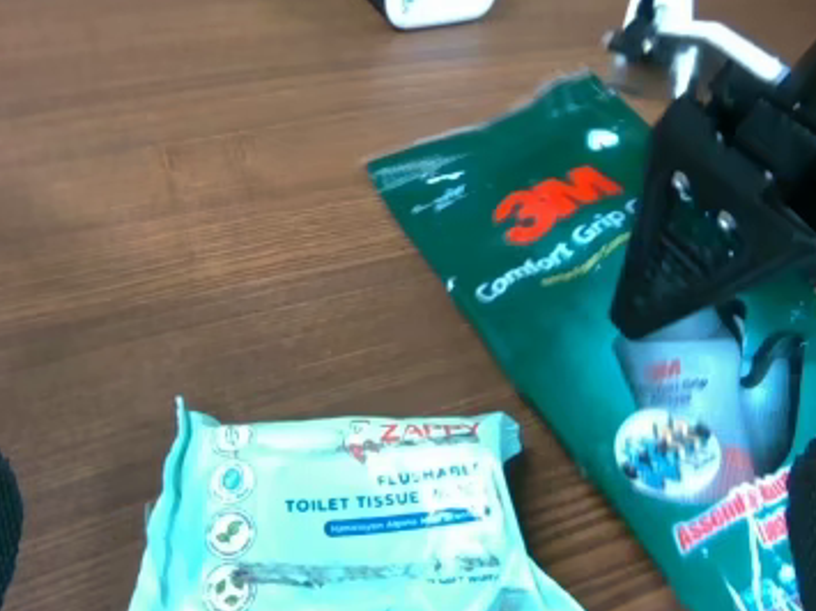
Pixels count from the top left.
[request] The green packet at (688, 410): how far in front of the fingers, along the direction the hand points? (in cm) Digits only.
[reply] 14.1
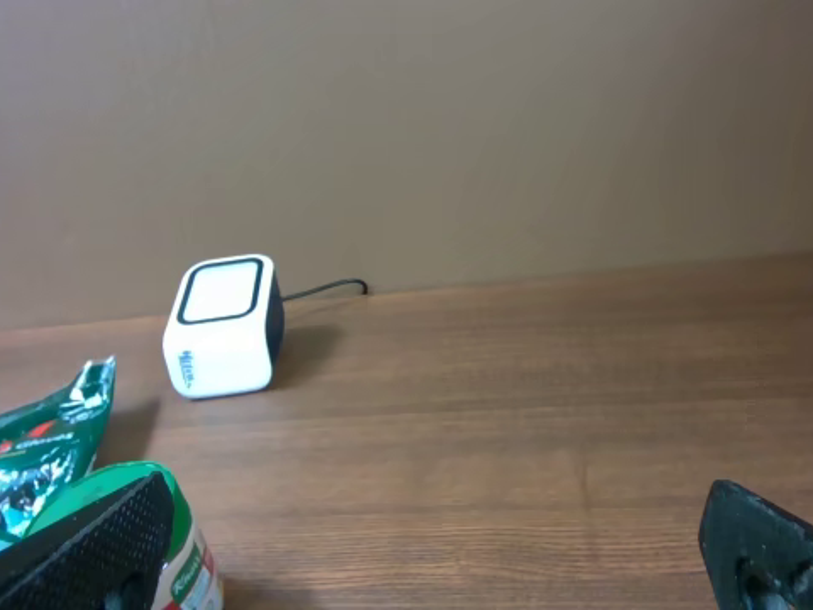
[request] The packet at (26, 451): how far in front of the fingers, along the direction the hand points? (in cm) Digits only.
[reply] 22.5
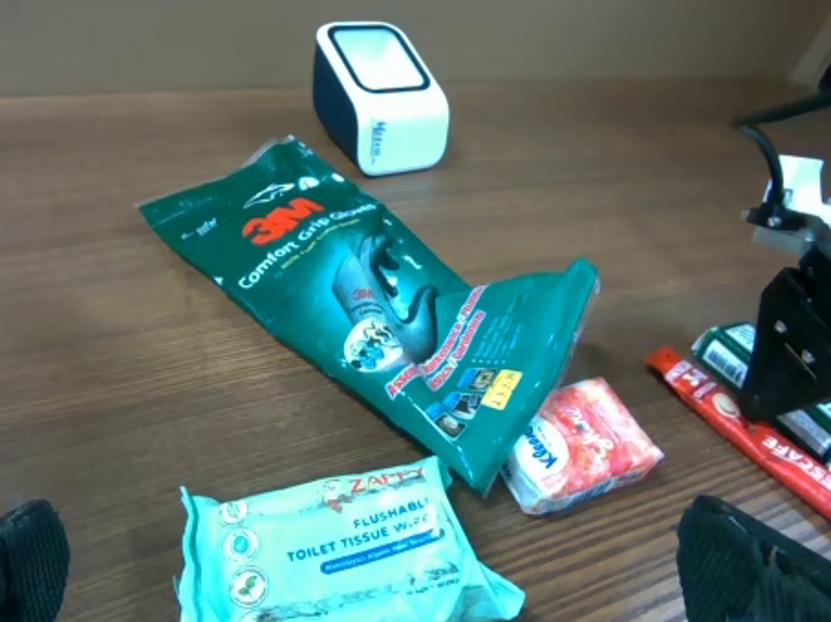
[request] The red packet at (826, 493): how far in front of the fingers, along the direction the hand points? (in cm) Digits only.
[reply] 16.3
